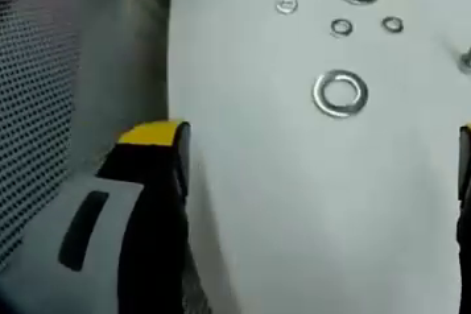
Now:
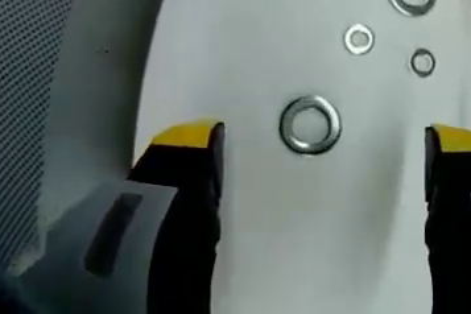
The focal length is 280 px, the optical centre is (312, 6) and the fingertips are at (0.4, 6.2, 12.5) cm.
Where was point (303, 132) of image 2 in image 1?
[335, 97]
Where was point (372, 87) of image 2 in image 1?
[367, 50]
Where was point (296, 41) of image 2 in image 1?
[294, 44]
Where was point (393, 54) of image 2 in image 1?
[369, 27]
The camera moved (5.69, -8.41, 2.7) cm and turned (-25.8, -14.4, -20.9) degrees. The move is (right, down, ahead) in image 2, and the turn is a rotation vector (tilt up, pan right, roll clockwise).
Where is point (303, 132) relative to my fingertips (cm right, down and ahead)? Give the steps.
Match in image 1: (335, 97)
Lens distortion: small
With the camera's turn undone = (335, 97) rotated by (25.8, 14.4, 20.9) degrees = (394, -14)
Disparity in y = -14 − 132 = -146 px
Pixels from centre = -14 − 6 = -20 px
Depth = (focal length × move down − pixels from centre × move ahead) ÷ disparity = (280 × (-8.41) − (-20) × 2.7) ÷ (-146) = (-2354.8 − (-54)) ÷ (-146) = -2300.8 ÷ (-146) = 15.8 cm
Right of the camera ≈ -0.5 cm
Down from the camera ≈ 7.6 cm
From the fingertips = (right, down, depth) − fingertips = (-0.5, 7.6, 15.8) − (0.4, 6.2, 12.5) = (-0.9, 1.4, 3.3) cm
Between the fingers? no
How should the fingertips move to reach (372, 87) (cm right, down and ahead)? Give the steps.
Match in image 1: (367, 50)
Lens distortion: small
With the camera's turn undone = (367, 50) rotated by (25.8, 14.4, 20.9) degrees = (449, -45)
Disparity in y = -45 − 87 = -132 px
Pixels from centre = -45 − 6 = -51 px
Depth = (focal length × move down − pixels from centre × move ahead) ÷ disparity = (280 × (-8.41) − (-51) × 2.7) ÷ (-132) = (-2354.8 − (-137.7)) ÷ (-132) = -2217.1 ÷ (-132) = 16.8 cm
Right of the camera ≈ 3.8 cm
Down from the camera ≈ 5.1 cm
From the fingertips = (right, down, depth) − fingertips = (3.8, 5.1, 16.8) − (0.4, 6.2, 12.5) = (3.4, -1.1, 4.3) cm
Between the fingers? no
